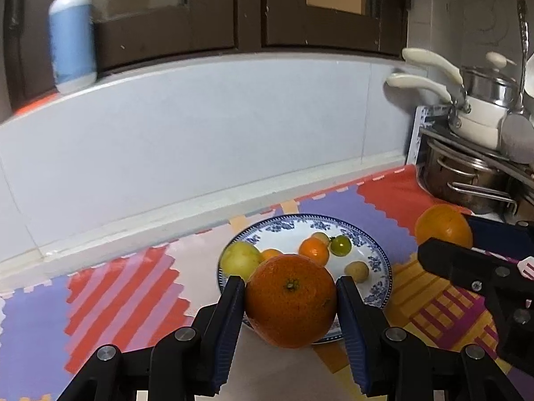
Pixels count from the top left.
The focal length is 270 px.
(1) Give the 3D distance separating the orange at (291, 297) and the plate at (284, 233). (in cm) Round it.
Solution: 30
(2) Guess how far the orange at (291, 297) is from the lens. (in cm) Round it.
Solution: 9
(3) i need the depth for the plate
(in cm) Round it.
Solution: 40
(4) What's the grasp width for the orange at (291, 297), in cm? Round it.
Solution: 4
